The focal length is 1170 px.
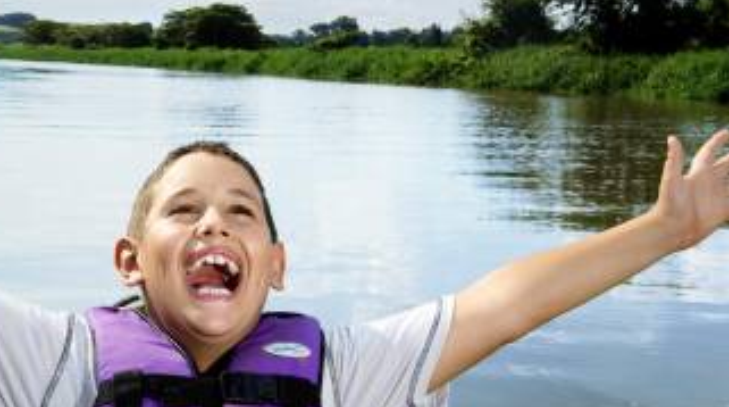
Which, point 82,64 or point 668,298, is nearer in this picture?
point 668,298

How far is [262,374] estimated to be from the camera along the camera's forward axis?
7.31 feet

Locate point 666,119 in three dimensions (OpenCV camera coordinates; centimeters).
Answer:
(633, -177, 2598)

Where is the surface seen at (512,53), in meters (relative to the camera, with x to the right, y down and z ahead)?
(5.41, -5.58, 45.07)

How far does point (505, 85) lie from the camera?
4365cm

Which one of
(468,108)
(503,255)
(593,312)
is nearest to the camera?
(593,312)

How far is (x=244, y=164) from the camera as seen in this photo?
2.50m

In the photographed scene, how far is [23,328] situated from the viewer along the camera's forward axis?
7.00 ft

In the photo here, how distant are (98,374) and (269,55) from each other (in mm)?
60035

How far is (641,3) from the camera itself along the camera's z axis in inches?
1631

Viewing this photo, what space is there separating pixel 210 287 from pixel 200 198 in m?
0.18

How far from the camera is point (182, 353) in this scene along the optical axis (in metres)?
2.26

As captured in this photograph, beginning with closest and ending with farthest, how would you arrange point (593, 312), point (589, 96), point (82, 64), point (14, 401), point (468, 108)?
point (14, 401) < point (593, 312) < point (468, 108) < point (589, 96) < point (82, 64)

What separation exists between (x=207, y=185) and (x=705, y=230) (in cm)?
107

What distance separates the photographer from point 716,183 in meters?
2.65

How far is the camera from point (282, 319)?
2394mm

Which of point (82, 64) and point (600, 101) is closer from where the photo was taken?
point (600, 101)

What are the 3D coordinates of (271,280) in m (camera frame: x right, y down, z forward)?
(-0.20, 0.16, 2.47)

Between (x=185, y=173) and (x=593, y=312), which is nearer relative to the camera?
(x=185, y=173)

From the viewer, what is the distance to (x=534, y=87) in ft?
138

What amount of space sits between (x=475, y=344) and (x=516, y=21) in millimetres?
45066

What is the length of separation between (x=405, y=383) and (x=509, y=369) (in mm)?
3527

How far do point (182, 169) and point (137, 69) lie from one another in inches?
2609
